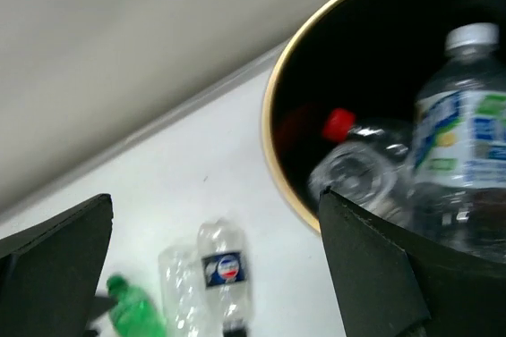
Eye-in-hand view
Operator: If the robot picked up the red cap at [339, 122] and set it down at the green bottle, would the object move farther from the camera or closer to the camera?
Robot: Farther.
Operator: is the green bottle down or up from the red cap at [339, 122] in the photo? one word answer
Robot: Down.
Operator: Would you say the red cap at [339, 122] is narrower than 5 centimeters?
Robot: Yes.
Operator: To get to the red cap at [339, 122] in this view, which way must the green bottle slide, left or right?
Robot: Right.
